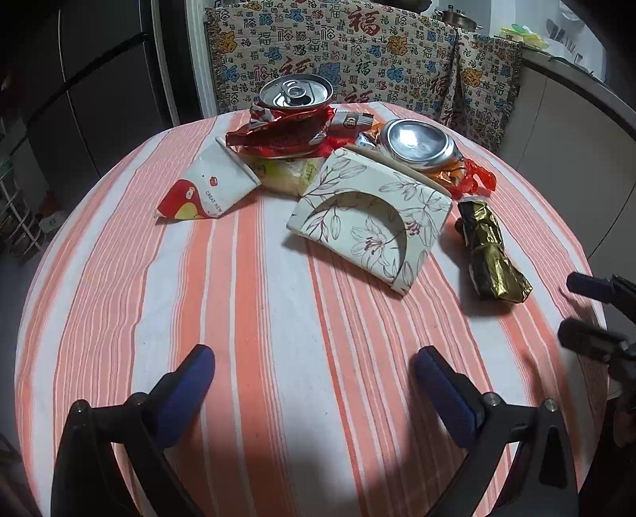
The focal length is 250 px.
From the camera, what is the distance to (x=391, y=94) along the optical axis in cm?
74.1

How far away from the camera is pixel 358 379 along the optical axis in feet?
0.359

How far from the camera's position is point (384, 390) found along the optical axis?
0.105 meters

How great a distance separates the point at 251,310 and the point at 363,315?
62 mm

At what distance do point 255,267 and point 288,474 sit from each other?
0.386ft

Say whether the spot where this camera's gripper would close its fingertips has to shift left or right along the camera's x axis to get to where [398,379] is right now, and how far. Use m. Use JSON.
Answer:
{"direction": "right", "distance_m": 0.041}

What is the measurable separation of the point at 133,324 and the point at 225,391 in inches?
3.06

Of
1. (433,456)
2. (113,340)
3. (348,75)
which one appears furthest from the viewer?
(348,75)

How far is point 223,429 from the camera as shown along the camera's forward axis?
3.68 inches

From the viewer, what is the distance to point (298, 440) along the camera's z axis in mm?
92

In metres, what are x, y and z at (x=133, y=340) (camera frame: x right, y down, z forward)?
(-0.111, 0.039, 0.115)

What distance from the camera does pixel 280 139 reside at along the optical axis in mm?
166

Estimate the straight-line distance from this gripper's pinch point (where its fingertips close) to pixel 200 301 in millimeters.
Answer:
71

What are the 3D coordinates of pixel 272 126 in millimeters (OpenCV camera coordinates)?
(-32, -114, 157)

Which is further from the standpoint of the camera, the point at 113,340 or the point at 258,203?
the point at 258,203

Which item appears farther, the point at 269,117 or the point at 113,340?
the point at 269,117

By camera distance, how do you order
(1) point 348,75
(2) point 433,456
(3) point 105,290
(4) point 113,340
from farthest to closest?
(1) point 348,75 > (3) point 105,290 > (4) point 113,340 > (2) point 433,456

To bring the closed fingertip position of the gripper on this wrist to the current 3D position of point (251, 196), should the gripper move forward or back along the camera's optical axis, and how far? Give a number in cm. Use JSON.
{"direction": "forward", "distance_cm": 6.1}

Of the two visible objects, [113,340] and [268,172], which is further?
[268,172]

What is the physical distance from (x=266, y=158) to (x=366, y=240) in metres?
0.104

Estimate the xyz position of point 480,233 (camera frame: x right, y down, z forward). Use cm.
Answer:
(10.7, -2.8, 13.0)

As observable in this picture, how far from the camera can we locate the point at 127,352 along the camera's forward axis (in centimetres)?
11.0

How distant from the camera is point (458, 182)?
0.466 ft

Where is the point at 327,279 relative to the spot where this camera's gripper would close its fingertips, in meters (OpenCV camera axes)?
(0.008, -0.033, 0.013)

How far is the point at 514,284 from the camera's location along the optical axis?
114 mm

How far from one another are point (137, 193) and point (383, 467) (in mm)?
315

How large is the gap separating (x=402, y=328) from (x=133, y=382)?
0.155 meters
